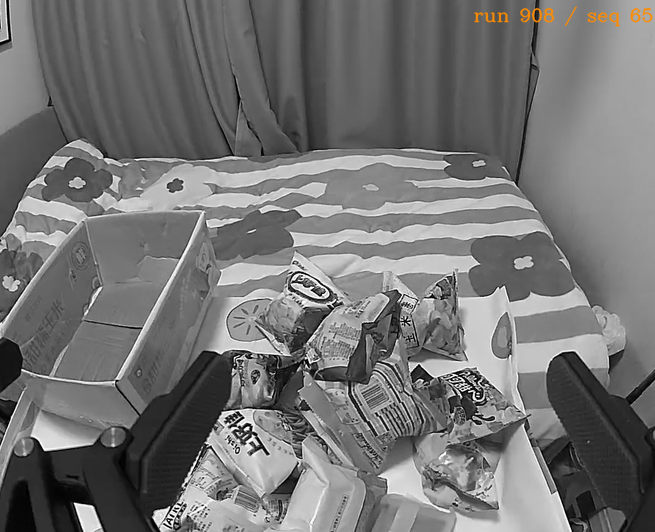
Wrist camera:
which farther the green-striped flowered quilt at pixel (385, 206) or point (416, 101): point (416, 101)
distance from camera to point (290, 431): 32.8 centimeters
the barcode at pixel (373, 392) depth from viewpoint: 33.6 centimeters
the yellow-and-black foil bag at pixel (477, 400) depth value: 33.3 centimeters
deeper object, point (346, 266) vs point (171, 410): point (346, 266)
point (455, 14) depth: 116.1 centimeters
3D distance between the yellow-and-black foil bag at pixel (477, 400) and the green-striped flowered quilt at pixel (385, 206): 83.6 centimeters
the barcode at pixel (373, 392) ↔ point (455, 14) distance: 145.1 centimeters
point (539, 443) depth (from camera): 57.9 centimeters
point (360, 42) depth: 122.6 centimeters
